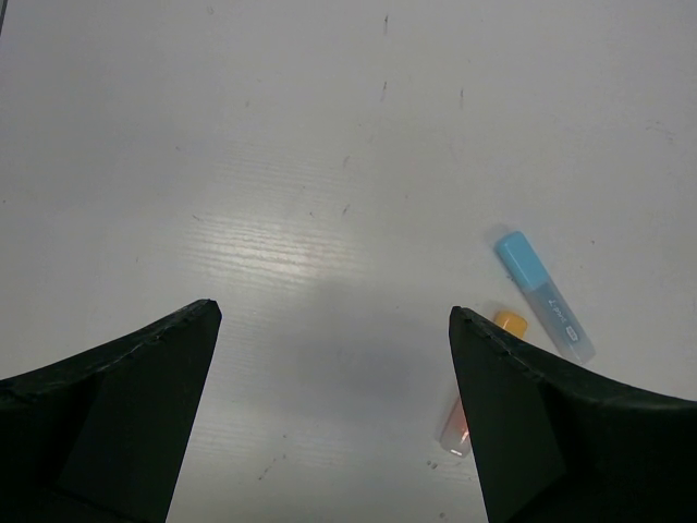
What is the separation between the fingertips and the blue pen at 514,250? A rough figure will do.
23 centimeters

